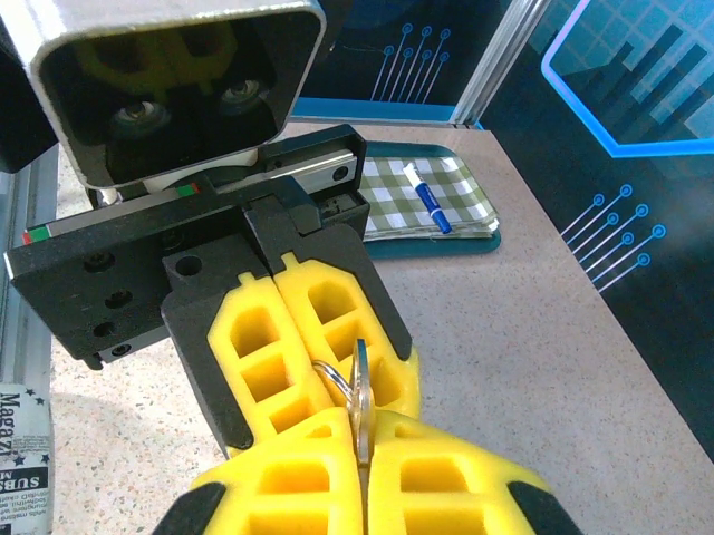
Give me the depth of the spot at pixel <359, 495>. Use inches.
2.4
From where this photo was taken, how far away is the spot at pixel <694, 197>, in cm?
53.8
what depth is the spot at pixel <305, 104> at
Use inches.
29.4
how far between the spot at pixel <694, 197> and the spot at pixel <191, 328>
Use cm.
64.3
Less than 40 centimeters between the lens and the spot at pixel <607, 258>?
no
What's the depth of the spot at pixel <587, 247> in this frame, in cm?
67.6
